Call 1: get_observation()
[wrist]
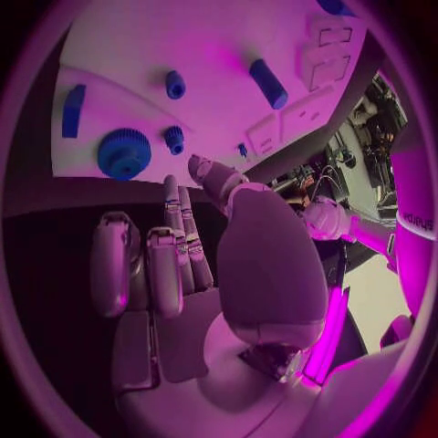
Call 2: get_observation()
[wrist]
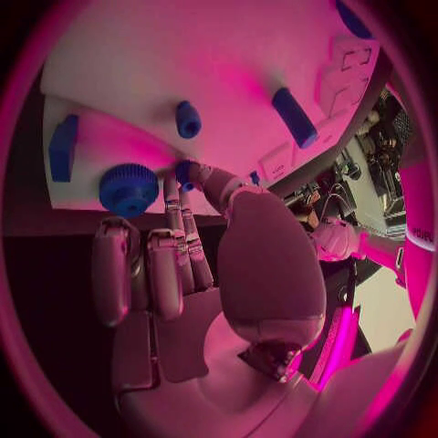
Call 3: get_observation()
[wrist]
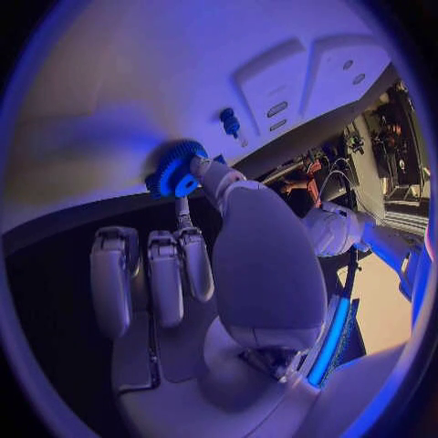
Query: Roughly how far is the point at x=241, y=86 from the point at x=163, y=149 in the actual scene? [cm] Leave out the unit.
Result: 8.2
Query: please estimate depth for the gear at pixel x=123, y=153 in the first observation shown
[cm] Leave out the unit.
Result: 9.9
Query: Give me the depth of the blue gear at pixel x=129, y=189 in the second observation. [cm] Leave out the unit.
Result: 9.3
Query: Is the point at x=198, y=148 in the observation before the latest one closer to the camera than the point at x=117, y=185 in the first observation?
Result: yes
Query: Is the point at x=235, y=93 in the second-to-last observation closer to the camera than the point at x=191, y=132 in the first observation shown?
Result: yes
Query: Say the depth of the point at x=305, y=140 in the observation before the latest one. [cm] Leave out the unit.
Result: 6.8
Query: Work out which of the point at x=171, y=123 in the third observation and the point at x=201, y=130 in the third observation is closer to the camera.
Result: point at x=171, y=123 in the third observation
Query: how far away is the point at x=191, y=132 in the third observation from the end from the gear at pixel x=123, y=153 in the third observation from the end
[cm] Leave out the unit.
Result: 8.3
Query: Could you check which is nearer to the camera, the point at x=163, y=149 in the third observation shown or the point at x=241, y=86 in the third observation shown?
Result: point at x=241, y=86 in the third observation shown
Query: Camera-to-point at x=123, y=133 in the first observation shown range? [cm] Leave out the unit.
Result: 9.1
